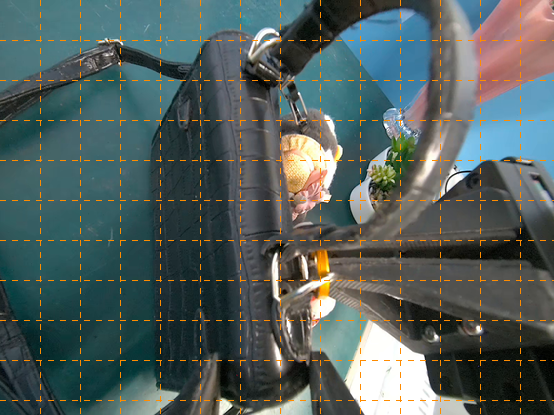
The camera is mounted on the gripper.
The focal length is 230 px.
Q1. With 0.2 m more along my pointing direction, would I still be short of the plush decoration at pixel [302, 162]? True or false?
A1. False

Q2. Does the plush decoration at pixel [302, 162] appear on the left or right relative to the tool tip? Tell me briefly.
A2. I'd say right.

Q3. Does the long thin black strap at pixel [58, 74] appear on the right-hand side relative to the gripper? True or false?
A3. False

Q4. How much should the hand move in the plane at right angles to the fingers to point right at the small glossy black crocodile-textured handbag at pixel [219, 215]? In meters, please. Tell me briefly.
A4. Shift it 0.022 m to the left and 0.041 m up.

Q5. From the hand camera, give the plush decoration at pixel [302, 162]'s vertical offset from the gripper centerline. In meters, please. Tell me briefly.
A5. Target offset 0.047 m up.

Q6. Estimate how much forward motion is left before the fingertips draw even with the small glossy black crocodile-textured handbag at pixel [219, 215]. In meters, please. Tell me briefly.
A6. About 0.031 m, forward only.

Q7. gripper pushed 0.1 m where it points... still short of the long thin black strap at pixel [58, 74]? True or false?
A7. True

